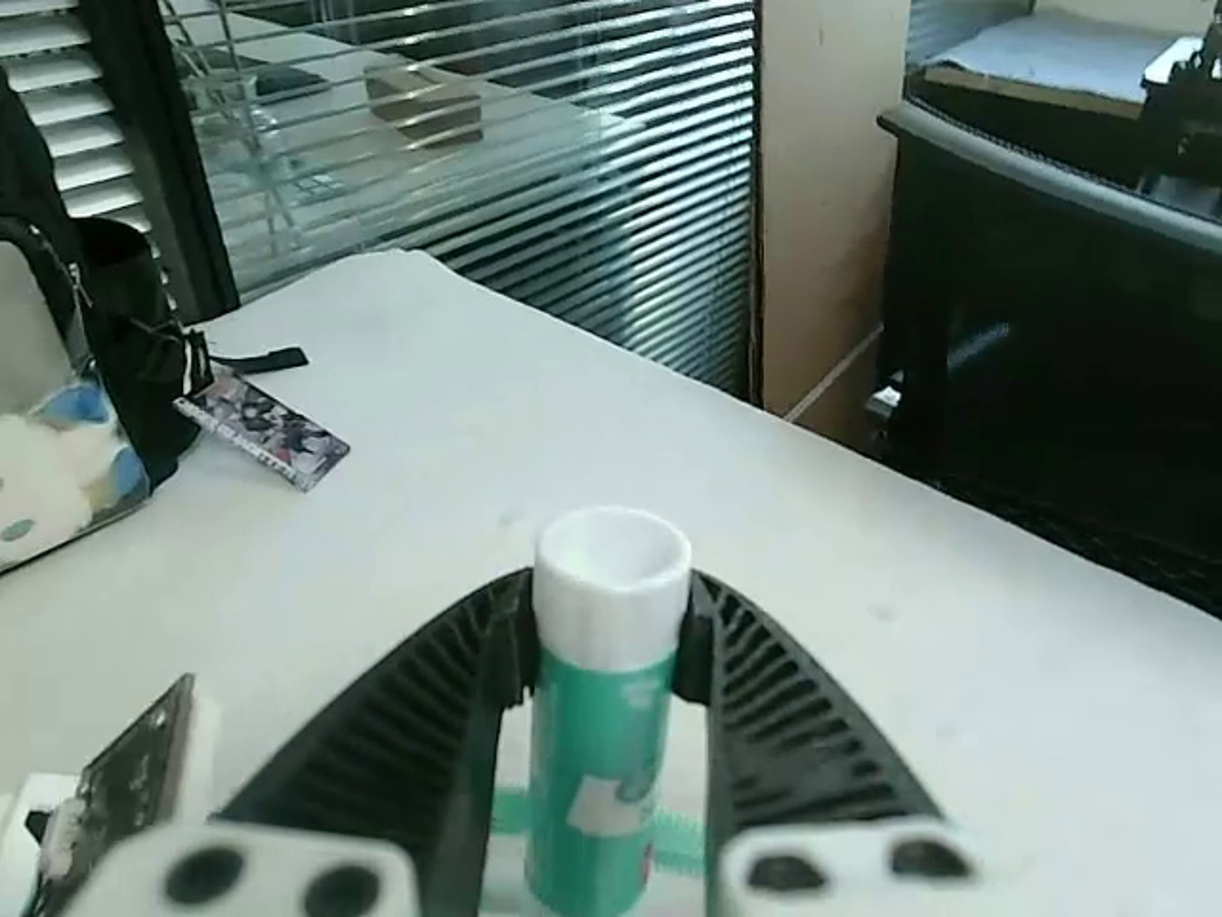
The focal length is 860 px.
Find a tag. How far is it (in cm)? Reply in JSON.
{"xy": [268, 430], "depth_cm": 55.6}
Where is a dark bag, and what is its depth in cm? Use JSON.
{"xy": [79, 365], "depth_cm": 46.5}
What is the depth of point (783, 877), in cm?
7.7
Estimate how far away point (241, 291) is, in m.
0.801
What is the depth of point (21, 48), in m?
0.586
